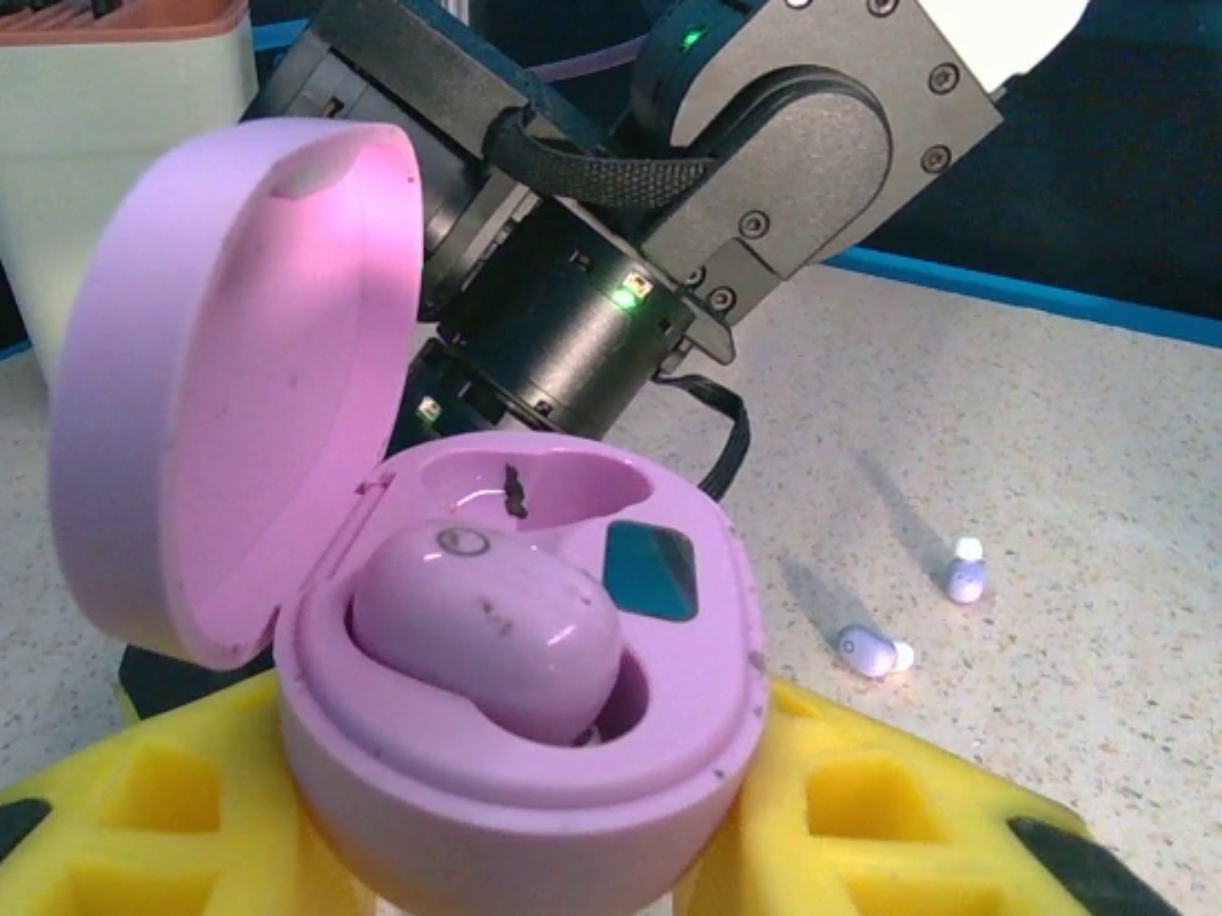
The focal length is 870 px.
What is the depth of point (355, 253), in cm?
9.1
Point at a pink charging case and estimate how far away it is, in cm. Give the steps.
Position in the image: (513, 770)
Endpoints: (114, 219), (673, 882)
Span in pixels = sqrt((673 - 114)**2 + (882 - 219)**2) = 867 px
Real span ~ 5.7 cm
Distance from the camera = focal length * real span / span in pixels = 870 * 5.7 / 867 = 5.7 cm
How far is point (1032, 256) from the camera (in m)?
0.651
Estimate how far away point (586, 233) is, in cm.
21.5
